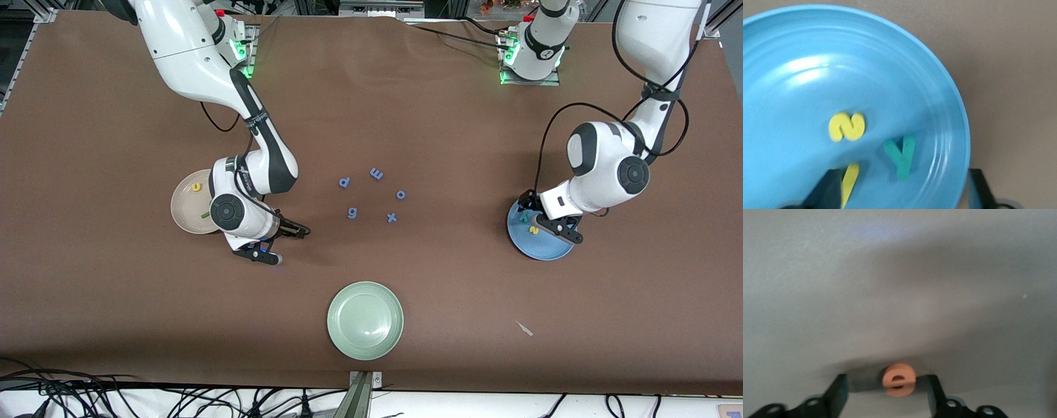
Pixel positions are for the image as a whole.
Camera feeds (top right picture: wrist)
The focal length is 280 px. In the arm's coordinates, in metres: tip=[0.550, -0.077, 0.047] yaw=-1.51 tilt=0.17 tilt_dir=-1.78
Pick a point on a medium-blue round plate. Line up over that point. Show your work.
Medium-blue round plate: pixel (757, 80)
Going straight down, the gripper lands at: (899, 153)
Gap right in the picture ≈ -0.095 m
Gap up in the picture ≈ 0.057 m
Picture right, in the arm's axes = (cos(yaw), sin(yaw)) = (cos(-1.51), sin(-1.51)) = (0.061, -0.998)
Picture up, in the arm's axes = (-sin(yaw), cos(yaw)) = (0.998, 0.061)
Move = gap right × picture right + gap up × picture up = -0.095 × (0.061, -0.998) + 0.057 × (0.998, 0.061) = (0.051, 0.098) m
Target = tip + move = (0.550, -0.077) + (0.051, 0.098) = (0.601, 0.021) m
Length of the move = √(0.051² + 0.098²) = 0.110 m
Lined up already (within 0.02 m)? 0.110 ≥ 0.02, so no
